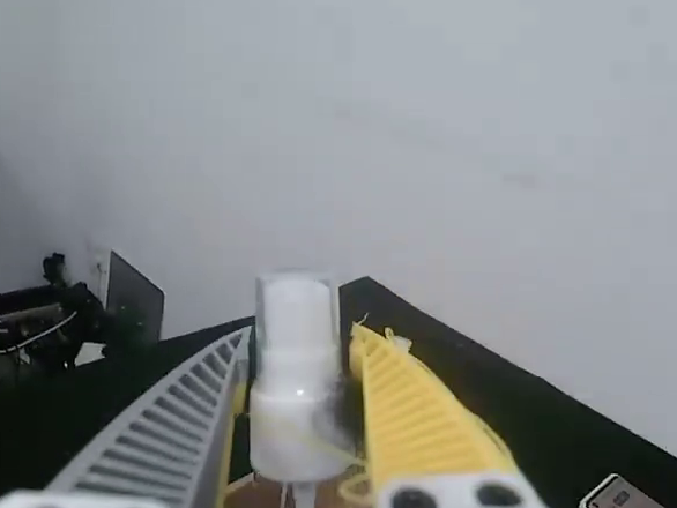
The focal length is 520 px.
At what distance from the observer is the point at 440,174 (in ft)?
2.37

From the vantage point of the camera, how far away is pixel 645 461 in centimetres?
58.0

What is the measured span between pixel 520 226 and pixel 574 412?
0.23 m

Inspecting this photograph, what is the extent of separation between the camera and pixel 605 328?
0.63 meters

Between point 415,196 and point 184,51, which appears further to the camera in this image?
point 184,51

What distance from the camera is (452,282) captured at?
0.74 meters

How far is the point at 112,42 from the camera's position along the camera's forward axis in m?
1.17

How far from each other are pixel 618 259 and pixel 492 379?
0.20 m

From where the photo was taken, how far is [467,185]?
2.300ft

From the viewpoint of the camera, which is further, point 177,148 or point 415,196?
point 177,148

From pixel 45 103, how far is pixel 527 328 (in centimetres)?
133.2

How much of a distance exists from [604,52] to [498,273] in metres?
0.28

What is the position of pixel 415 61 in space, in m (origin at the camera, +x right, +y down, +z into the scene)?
(0.105, -0.263, 0.718)

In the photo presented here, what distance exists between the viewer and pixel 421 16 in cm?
70.1

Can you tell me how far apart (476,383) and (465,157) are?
0.29 meters

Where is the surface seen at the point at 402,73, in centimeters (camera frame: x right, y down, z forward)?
(8.9, -25.2, 73.3)

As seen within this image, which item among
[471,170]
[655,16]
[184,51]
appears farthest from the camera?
[184,51]

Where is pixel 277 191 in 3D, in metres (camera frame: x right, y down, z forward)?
(-0.108, -0.112, 0.929)

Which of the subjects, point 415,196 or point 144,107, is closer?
point 415,196

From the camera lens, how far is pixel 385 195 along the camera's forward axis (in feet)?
2.58

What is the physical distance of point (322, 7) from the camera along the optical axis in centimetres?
79.6

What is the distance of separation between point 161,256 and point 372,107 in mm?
689

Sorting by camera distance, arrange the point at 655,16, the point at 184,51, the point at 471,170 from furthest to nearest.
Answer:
1. the point at 184,51
2. the point at 471,170
3. the point at 655,16
